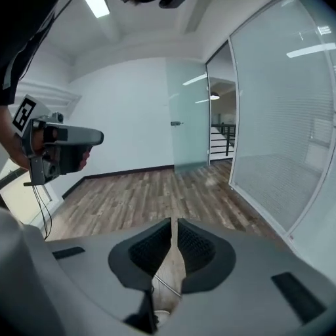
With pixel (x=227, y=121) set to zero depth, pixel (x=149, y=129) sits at -0.35 m.
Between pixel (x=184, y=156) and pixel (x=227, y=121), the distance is 1.57 m.
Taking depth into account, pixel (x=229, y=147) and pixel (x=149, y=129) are 2.20 m apart.
